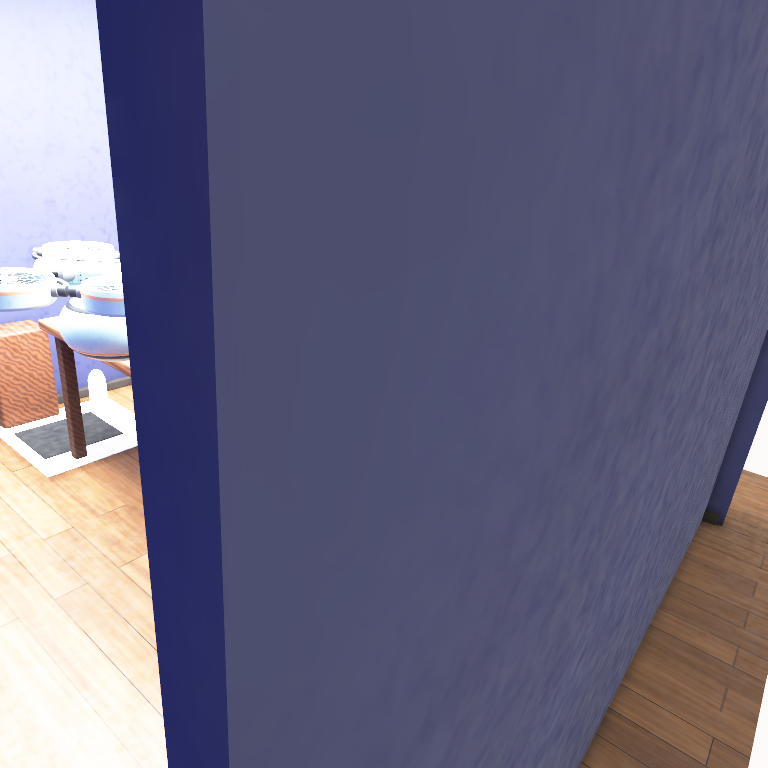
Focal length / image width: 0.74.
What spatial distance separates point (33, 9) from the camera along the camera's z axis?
288.6cm

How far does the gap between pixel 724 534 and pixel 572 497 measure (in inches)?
104.61

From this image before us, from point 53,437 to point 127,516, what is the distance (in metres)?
0.91

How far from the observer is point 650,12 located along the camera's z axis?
0.42 metres

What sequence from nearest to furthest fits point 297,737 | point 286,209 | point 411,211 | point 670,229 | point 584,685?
point 286,209 < point 411,211 < point 297,737 < point 670,229 < point 584,685

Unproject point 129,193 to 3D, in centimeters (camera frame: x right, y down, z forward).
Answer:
(-9.4, -7.0, 21.2)

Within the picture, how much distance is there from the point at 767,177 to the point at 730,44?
65.5 cm

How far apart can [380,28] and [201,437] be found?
17.1 cm

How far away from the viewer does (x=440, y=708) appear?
1.700ft

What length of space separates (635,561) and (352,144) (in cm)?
132.4

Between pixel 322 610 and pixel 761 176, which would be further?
pixel 761 176

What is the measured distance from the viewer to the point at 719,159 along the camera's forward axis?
0.76m

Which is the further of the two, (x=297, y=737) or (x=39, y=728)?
(x=39, y=728)

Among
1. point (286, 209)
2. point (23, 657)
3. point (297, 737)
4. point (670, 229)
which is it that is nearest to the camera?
point (286, 209)

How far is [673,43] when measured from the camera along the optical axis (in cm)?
48.3

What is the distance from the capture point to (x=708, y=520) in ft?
9.47

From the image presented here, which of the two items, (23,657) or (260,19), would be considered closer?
(260,19)

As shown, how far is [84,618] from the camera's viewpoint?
2.03 m

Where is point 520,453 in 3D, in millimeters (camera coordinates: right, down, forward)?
(115, 59, 485)

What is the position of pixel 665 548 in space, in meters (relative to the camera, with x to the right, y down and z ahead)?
(0.879, 0.514, 1.796)

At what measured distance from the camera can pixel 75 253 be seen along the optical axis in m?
2.02

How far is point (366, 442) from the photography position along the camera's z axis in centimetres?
29.6

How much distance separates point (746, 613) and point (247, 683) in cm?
266.2
